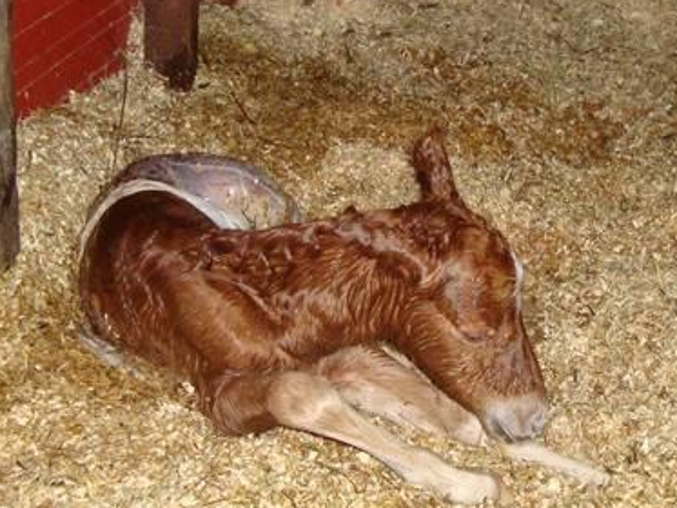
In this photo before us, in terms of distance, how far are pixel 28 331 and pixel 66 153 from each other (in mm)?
818

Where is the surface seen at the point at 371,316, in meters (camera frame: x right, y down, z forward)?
(0.09, 0.16, 2.93)

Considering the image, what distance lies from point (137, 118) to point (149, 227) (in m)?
1.22

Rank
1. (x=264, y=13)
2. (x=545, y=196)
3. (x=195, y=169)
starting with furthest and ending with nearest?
(x=264, y=13), (x=545, y=196), (x=195, y=169)

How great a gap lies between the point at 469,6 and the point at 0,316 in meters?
3.47

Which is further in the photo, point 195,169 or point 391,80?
point 391,80

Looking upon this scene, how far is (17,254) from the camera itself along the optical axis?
344cm

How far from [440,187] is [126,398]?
108 centimetres

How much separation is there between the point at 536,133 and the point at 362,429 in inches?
88.7

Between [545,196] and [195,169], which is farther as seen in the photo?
[545,196]

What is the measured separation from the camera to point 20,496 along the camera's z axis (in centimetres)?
283

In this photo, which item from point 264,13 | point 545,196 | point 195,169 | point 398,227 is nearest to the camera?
point 398,227

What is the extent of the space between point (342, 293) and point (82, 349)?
0.92 m

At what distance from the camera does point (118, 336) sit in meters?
3.27

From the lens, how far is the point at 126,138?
4185 mm

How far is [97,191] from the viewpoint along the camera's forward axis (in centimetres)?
388

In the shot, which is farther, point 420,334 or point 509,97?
point 509,97

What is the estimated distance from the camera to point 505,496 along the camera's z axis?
296 cm

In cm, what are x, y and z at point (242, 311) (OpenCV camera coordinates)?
(-26, 15, 300)

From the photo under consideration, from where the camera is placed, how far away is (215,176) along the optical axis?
3.67 meters

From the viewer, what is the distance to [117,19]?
4482 mm

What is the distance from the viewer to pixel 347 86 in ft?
16.3

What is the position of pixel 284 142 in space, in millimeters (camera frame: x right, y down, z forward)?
(-217, -449, 4478)
